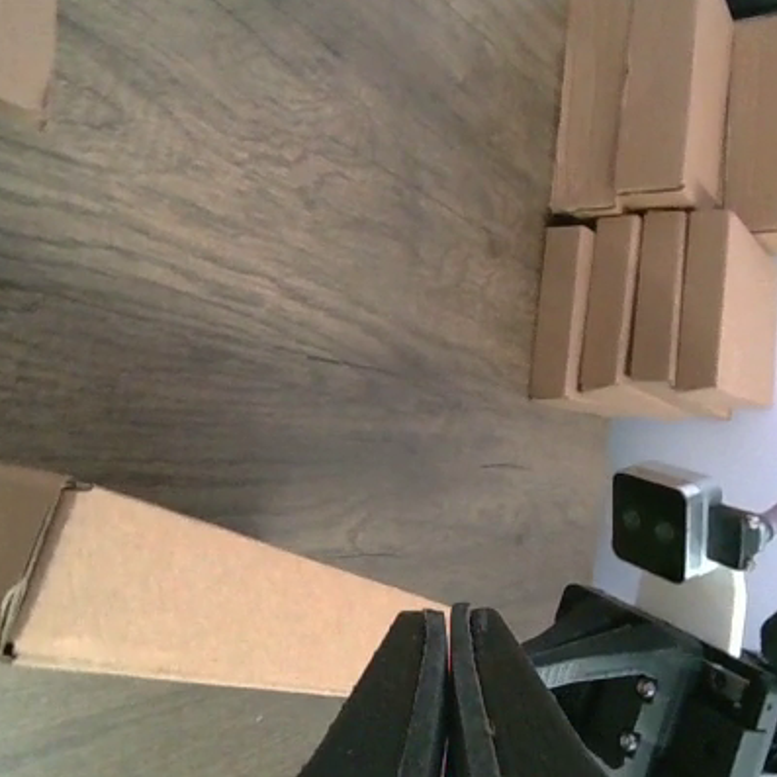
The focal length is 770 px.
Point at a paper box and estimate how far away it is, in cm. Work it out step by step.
Position in the image: (774, 47)
Edges: (764, 243), (776, 16)
Apparent size = √((776 − 764)² + (243 − 16)²) = 227 px
Actual size ≈ 18.7 cm
Distance from the camera = focal length × actual size ÷ apparent size = 770 × 18.7 ÷ 227 = 63.4 cm
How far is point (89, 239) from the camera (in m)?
0.28
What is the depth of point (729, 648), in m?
0.31
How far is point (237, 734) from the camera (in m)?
0.36
